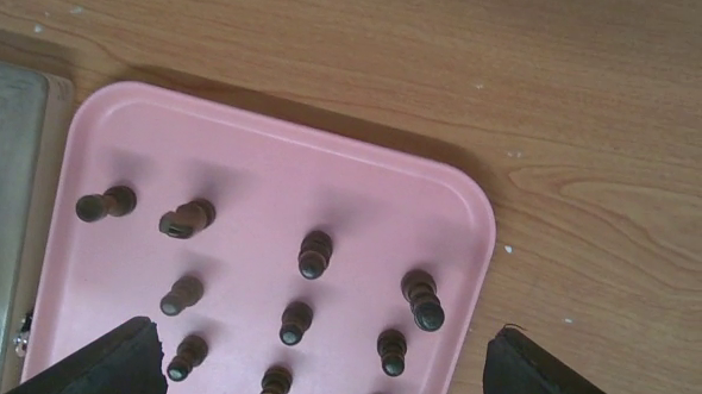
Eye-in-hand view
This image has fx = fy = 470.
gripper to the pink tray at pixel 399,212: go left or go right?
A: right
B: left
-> A
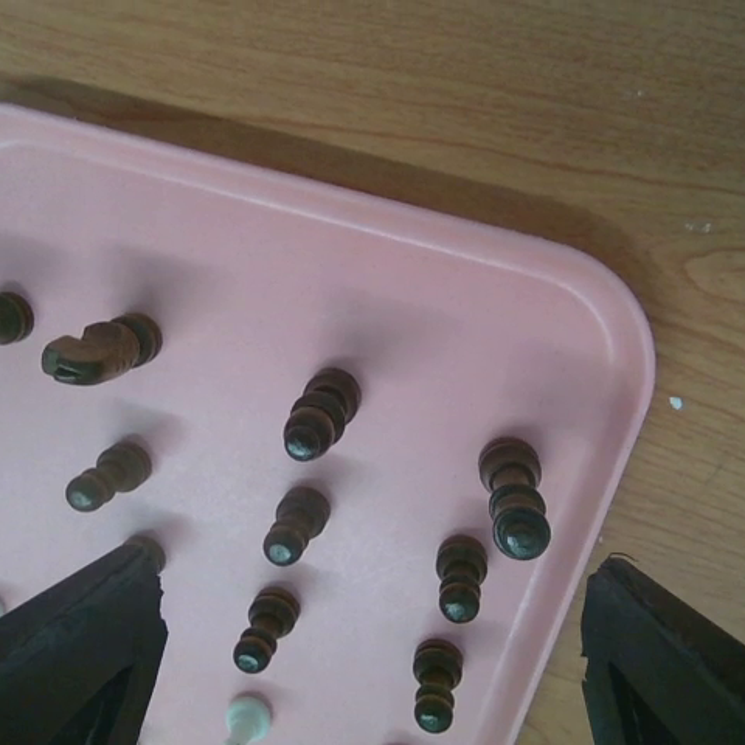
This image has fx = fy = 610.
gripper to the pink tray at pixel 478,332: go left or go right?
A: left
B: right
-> B
